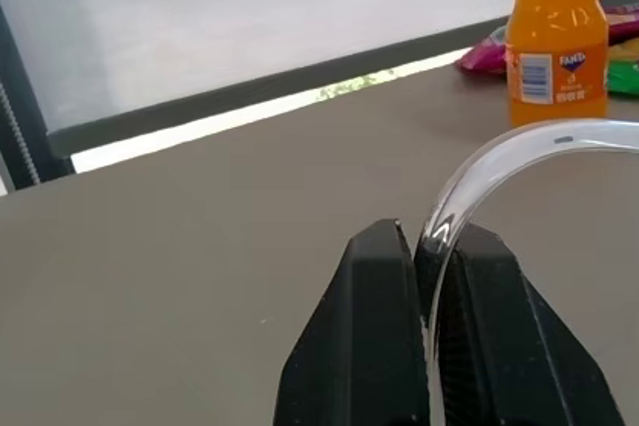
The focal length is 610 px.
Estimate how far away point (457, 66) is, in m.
0.592
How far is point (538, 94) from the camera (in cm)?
36.8
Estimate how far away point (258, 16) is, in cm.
66.0
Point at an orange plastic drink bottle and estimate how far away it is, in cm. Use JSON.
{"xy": [558, 25], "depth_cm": 35.1}
